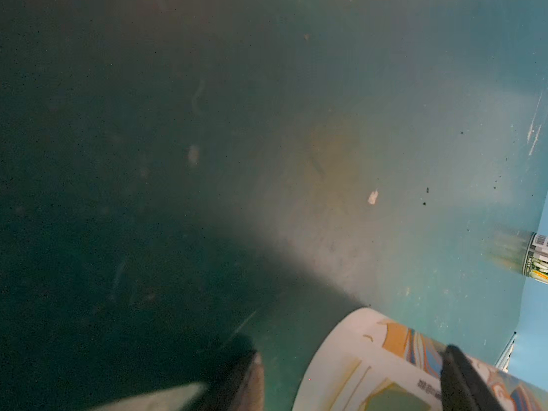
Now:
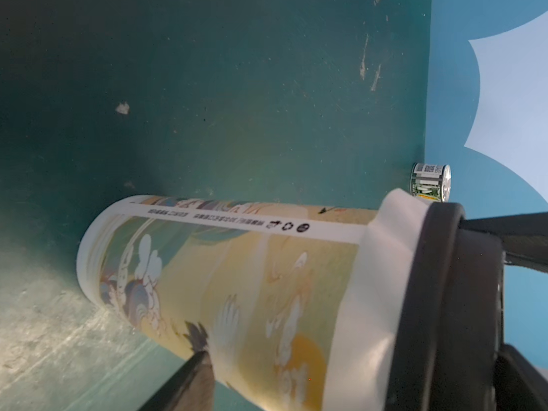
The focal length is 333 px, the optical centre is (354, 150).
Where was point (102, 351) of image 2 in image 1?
out of view
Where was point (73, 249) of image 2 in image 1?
[297, 386]
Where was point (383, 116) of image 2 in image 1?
[527, 183]
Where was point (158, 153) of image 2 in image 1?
[386, 250]
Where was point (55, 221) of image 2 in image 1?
[293, 354]
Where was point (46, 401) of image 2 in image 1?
out of view
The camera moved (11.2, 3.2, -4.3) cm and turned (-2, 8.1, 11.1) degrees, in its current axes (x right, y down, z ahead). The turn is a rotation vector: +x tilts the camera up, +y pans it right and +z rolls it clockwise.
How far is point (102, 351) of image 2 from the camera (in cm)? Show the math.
Match in image 1: out of view, so can't triangulate
Depth ≈ 17.2 cm
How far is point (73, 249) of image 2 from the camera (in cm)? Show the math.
Match in image 1: (297, 386)
Lens distortion: small, but non-square pixels can throw off triangulation
Depth ≈ 15.7 cm
